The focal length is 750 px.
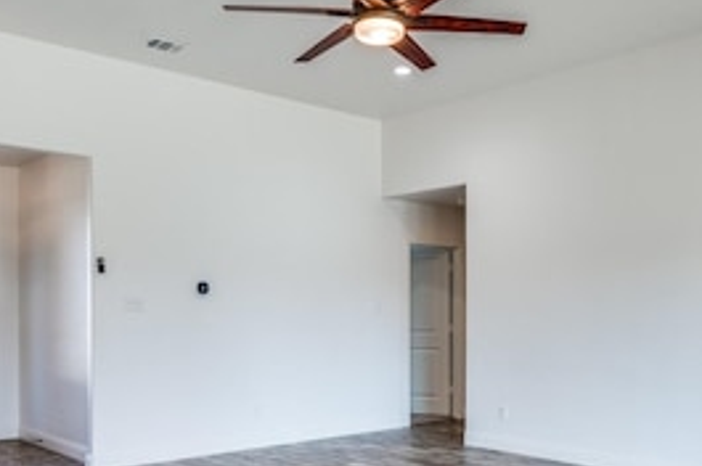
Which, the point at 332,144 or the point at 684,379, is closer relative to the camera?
the point at 684,379

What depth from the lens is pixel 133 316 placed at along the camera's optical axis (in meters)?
6.39

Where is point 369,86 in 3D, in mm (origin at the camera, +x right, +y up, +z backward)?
(197, 1301, -7033)

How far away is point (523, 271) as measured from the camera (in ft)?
22.2

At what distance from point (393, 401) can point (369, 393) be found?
0.36 m

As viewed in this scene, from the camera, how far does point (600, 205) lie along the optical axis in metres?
6.19

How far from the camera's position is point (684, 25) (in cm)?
548

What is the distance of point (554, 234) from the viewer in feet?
21.4

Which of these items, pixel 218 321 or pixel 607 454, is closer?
pixel 607 454

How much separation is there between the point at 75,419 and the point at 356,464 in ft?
8.17

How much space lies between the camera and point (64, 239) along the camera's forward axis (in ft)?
22.5

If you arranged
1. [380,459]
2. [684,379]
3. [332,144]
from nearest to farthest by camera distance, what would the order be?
1. [684,379]
2. [380,459]
3. [332,144]

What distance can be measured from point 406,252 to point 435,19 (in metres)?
4.66

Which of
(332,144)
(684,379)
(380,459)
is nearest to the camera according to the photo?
(684,379)

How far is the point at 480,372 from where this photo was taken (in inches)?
278

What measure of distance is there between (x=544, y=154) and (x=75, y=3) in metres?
3.88

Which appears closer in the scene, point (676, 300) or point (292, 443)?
point (676, 300)

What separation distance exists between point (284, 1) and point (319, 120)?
266 centimetres

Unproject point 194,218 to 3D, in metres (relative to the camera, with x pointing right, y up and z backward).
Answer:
(-1.37, 0.09, -6.86)

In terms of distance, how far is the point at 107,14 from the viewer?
218 inches

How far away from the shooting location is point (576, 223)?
635cm

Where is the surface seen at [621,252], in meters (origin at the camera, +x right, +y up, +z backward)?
(2.21, -0.18, -5.98)

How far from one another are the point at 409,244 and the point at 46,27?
423 centimetres
